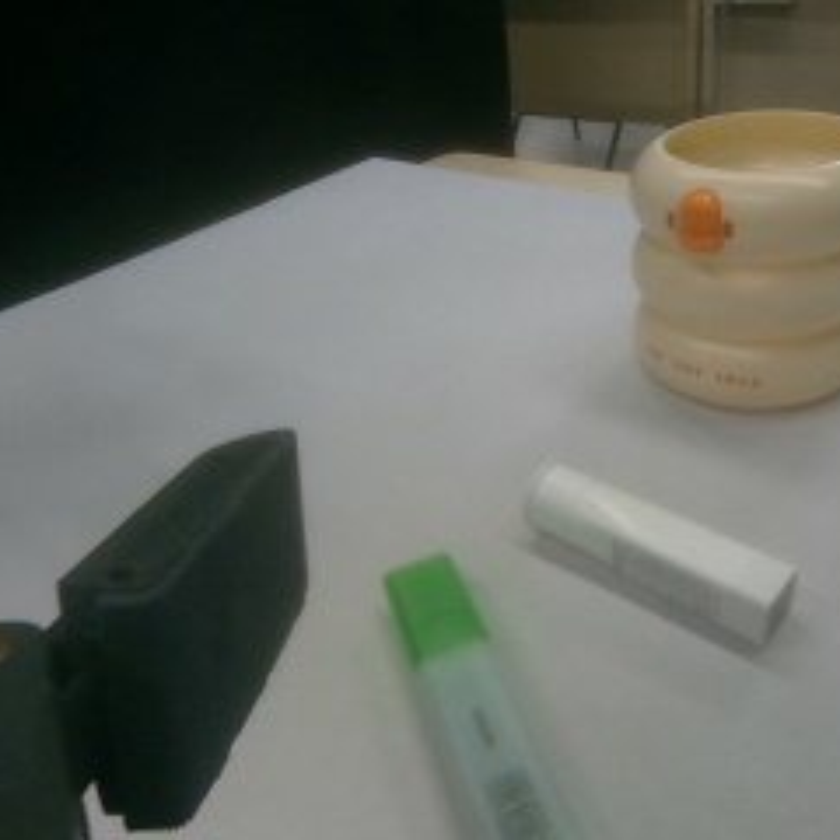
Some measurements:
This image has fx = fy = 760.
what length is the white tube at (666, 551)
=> 90 mm
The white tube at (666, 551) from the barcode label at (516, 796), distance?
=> 85 mm
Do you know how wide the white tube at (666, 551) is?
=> 24 mm
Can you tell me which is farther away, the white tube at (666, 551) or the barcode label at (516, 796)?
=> the white tube
